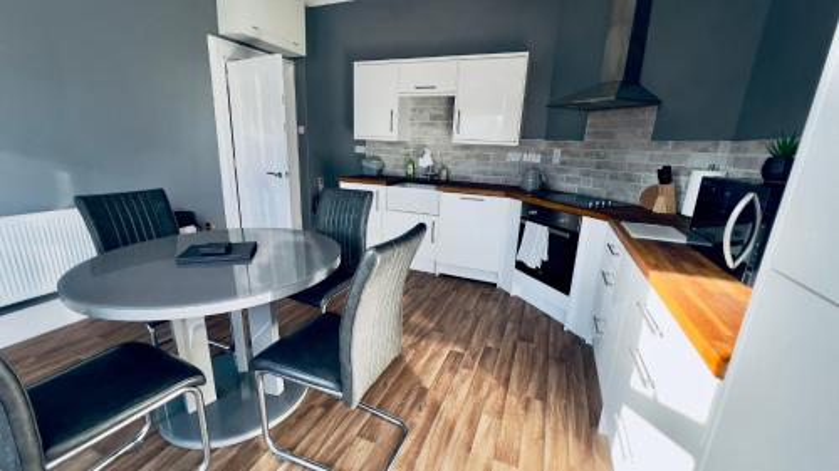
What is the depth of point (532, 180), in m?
3.02
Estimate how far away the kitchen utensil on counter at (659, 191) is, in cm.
219.3
